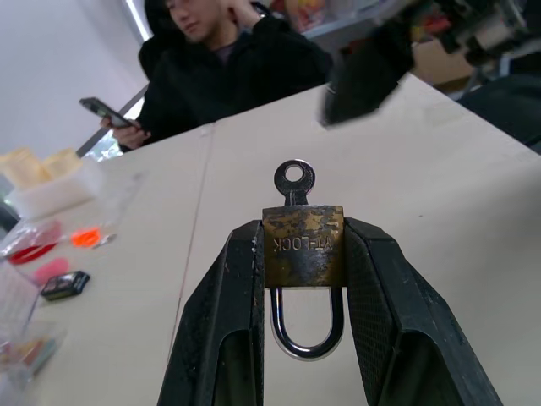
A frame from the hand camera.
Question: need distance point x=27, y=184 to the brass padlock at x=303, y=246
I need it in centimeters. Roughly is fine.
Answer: 60 centimeters

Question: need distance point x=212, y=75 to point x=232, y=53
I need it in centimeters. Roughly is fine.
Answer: 8 centimeters

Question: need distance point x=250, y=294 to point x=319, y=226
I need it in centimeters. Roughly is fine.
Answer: 3 centimeters

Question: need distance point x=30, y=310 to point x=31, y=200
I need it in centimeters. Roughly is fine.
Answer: 27 centimeters

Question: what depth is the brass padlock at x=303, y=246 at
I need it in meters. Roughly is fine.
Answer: 0.09 meters

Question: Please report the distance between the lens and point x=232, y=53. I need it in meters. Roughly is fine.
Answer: 0.88 meters

